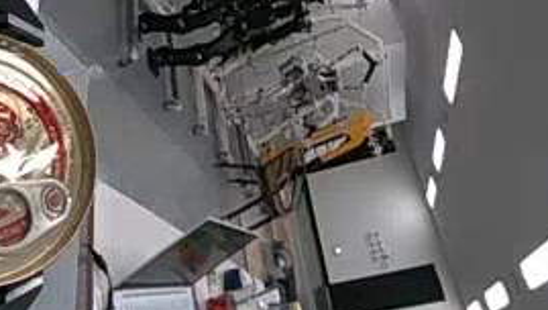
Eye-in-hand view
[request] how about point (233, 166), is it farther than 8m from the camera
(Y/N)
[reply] N
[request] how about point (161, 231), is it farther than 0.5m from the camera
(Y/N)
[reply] Y
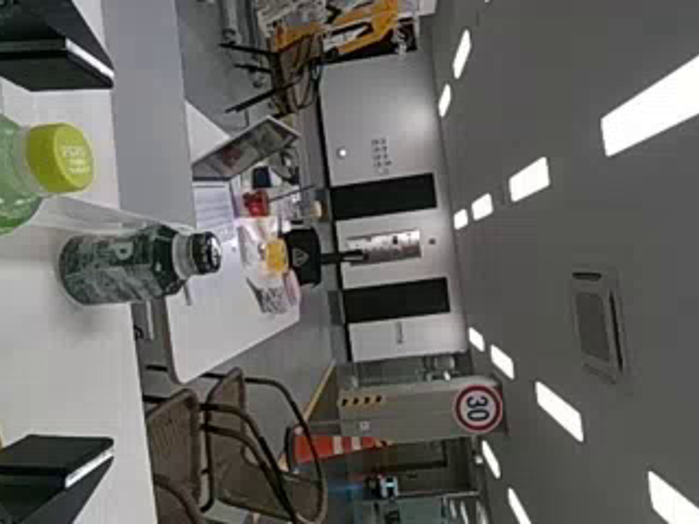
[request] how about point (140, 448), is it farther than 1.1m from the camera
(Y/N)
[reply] N
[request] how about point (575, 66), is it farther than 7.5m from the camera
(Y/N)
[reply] N
